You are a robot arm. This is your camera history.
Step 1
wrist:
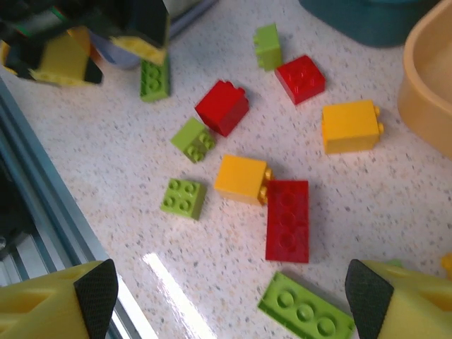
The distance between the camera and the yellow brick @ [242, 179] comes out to 225 millimetres.
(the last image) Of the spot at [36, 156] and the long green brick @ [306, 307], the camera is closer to the long green brick @ [306, 307].
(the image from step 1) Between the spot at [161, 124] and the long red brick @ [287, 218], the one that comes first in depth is the long red brick @ [287, 218].
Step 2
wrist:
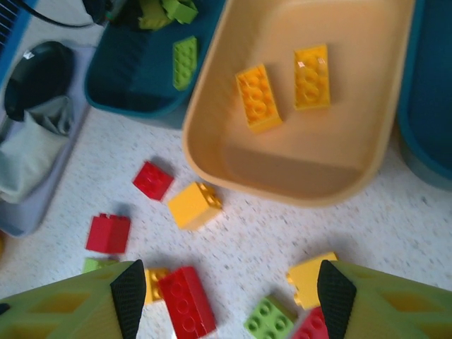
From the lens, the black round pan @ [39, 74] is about 467 millimetres away.
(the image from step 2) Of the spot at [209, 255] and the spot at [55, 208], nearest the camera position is the spot at [209, 255].
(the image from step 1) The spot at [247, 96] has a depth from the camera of 289 millimetres.
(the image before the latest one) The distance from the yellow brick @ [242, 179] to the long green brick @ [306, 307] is 106 millimetres.
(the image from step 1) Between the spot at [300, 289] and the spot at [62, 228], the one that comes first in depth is the spot at [300, 289].
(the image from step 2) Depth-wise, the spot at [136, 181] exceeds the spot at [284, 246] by 66 millimetres.
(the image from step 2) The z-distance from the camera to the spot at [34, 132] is 365 millimetres.
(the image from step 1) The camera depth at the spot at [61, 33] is 179 millimetres.
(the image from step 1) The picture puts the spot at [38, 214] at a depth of 312 millimetres.
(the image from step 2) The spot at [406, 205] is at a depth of 225 millimetres.
